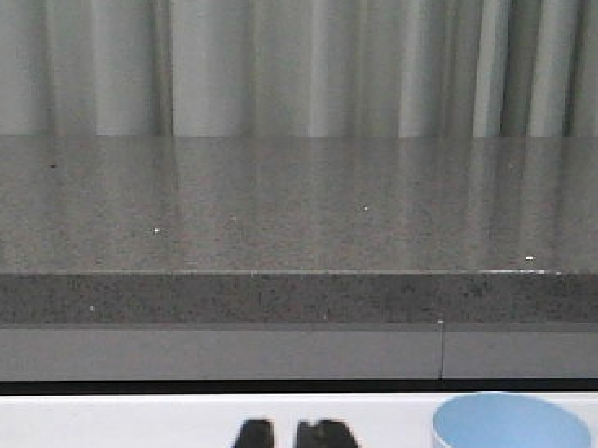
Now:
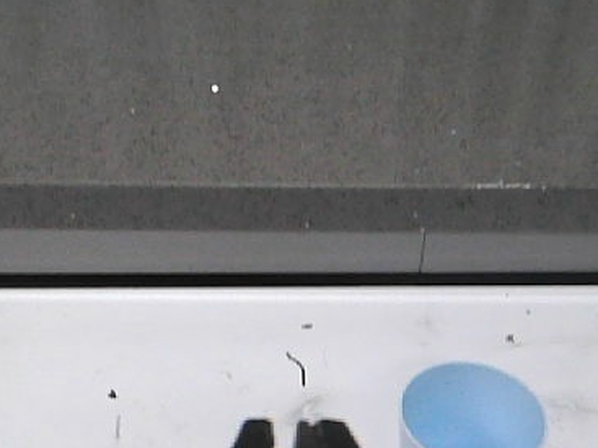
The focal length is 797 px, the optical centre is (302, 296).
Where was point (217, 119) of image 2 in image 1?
[236, 235]
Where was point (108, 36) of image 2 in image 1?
[136, 190]
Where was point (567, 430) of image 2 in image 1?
out of view
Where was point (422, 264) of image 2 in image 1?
[442, 370]
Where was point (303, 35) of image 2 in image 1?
[317, 189]
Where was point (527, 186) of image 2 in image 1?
[541, 272]
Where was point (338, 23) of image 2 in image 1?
[349, 182]
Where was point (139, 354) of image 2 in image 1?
[149, 442]
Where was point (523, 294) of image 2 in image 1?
[551, 394]
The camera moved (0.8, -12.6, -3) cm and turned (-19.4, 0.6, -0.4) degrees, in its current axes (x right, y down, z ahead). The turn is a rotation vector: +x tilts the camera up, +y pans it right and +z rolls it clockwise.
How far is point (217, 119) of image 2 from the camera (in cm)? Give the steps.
Match in image 1: (236, 235)
Lens distortion: small
Without the rotation = (236, 235) rotated by (19.4, -0.6, 0.4) degrees = (223, -56)
Shift in y = -56 - 119 = -175 px
Pixels from centre = -56 - 296 = -352 px
Depth = (focal length * move down - pixels from centre * move ahead) / shift = (797 * (-12.6) - (-352) * (-3)) / (-175) = (-10042.2 - 1056) / (-175) = -11098.2 / (-175) = 63.4 cm
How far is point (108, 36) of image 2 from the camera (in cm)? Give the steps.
Match in image 1: (136, 190)
Lens distortion: small
Without the rotation = (136, 190) rotated by (19.4, -0.6, 0.4) degrees = (110, -112)
Shift in y = -112 - 36 = -148 px
Pixels from centre = -112 - 296 = -408 px
Depth = (focal length * move down - pixels from centre * move ahead) / shift = (797 * (-12.6) - (-408) * (-3)) / (-148) = (-10042.2 - 1224) / (-148) = -11266.2 / (-148) = 76.1 cm
